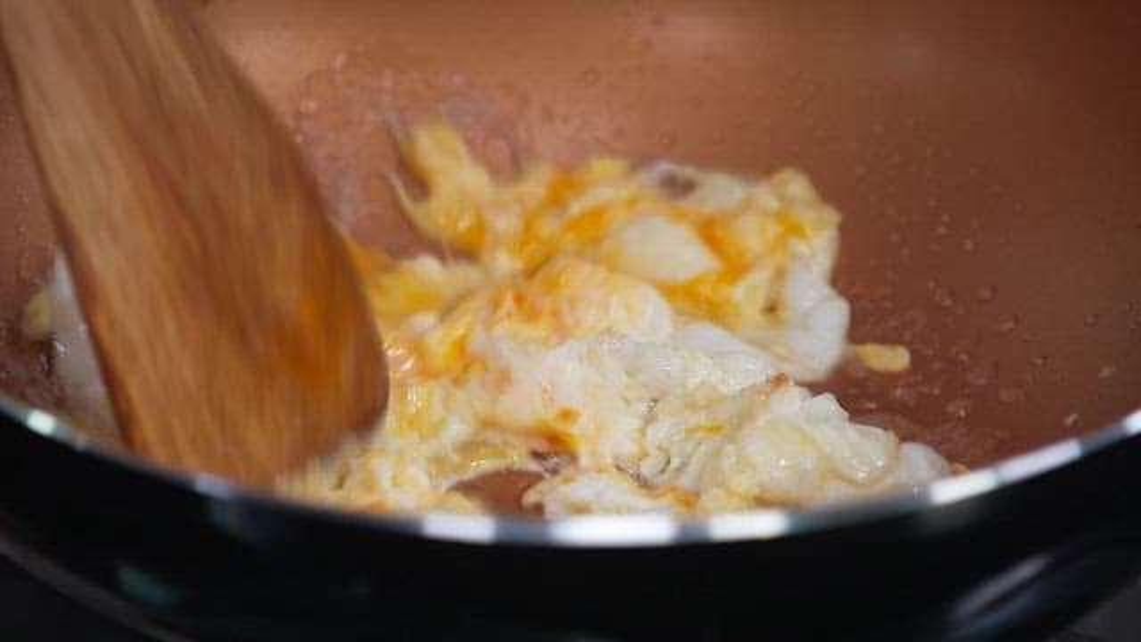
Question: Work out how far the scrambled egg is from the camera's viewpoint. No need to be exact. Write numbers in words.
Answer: forty-nine centimetres

